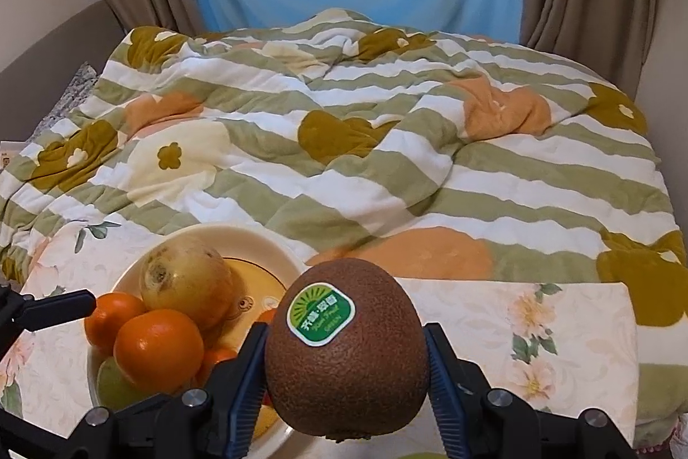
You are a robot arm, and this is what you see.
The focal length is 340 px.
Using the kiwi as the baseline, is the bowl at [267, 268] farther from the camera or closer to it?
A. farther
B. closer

A. farther

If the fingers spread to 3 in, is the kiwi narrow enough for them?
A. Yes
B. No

A. Yes

